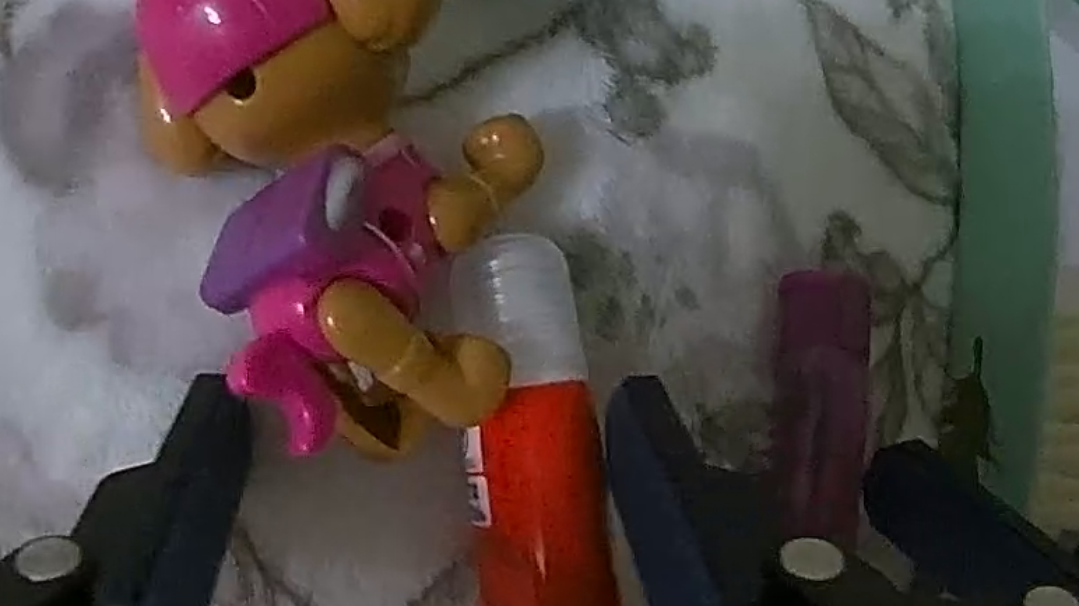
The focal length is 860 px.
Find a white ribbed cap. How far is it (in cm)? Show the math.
Pixel: (505, 286)
Endpoints: (499, 236), (524, 384)
Span in pixels = sqrt((524 - 499)**2 + (384 - 236)**2) = 150 px
True span ~ 2.3 cm
Distance = focal length * true span / span in pixels = 860 * 2.3 / 150 = 13.2 cm
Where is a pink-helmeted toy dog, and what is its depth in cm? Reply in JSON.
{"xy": [280, 16], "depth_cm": 10.5}
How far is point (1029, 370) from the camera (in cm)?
13.5
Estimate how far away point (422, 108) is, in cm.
14.4
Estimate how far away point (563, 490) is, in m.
0.112
